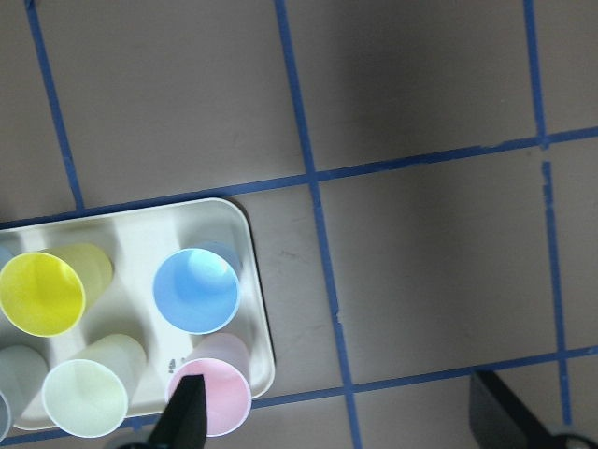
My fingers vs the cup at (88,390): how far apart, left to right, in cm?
21.3 cm to the left.
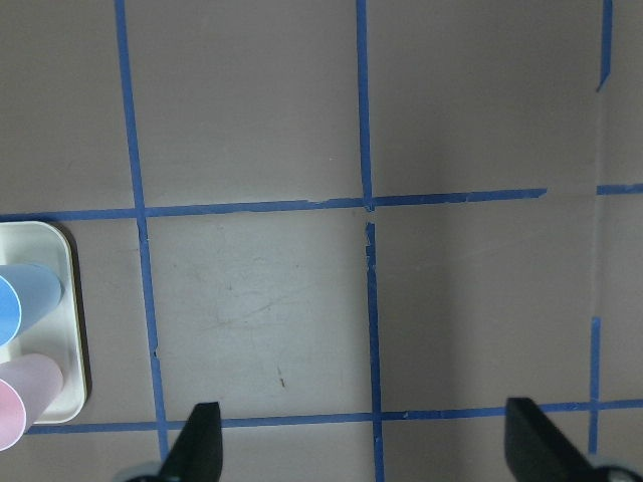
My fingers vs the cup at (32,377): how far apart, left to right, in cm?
30.6 cm to the left.
